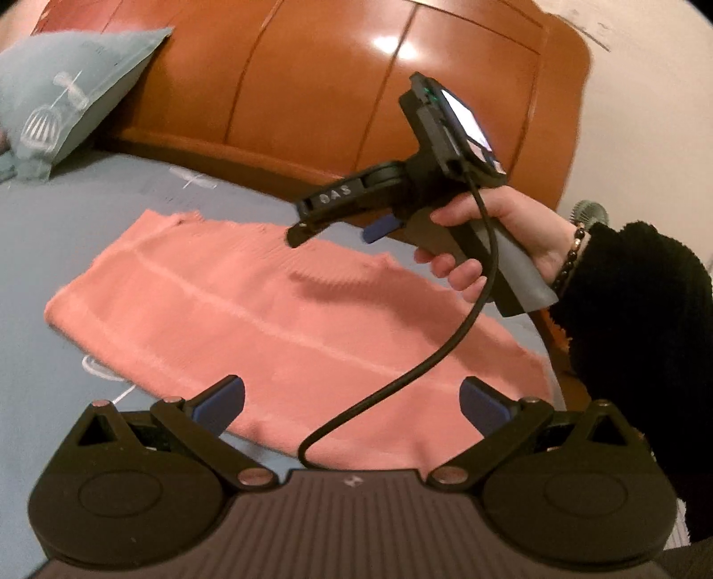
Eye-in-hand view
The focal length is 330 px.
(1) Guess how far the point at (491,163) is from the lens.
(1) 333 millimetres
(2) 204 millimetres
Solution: 2
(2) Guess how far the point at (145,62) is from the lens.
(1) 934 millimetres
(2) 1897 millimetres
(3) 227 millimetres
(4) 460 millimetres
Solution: 4
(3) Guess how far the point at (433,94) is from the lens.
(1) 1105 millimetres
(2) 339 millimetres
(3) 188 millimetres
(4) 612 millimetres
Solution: 3
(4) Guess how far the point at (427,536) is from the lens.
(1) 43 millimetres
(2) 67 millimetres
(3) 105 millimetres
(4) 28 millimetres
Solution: 1
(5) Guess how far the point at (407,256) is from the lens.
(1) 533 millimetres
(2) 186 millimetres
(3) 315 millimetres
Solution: 1
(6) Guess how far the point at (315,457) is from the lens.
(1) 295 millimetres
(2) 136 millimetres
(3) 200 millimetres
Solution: 3
